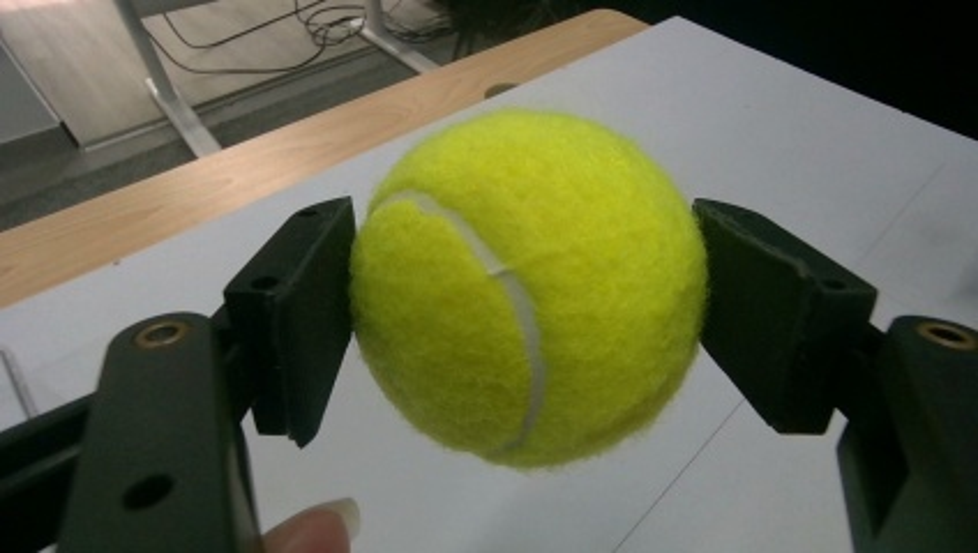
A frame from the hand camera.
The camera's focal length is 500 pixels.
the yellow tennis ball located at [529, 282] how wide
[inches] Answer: 2.7 in
